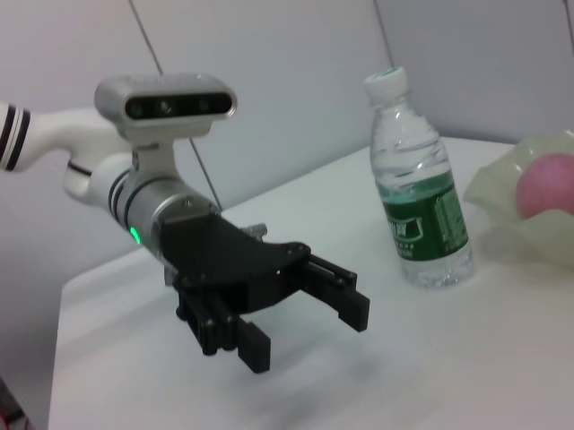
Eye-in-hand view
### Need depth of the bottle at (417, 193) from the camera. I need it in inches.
I'd say 15.9 in.

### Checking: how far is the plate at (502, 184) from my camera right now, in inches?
It's roughly 19.2 in from the lens.

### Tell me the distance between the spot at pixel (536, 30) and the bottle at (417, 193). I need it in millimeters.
Around 315 mm.

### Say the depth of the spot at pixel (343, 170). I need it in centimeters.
I'd estimate 84.7 cm.

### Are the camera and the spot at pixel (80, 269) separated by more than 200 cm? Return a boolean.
false

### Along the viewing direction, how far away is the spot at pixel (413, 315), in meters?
It's 0.423 m away.

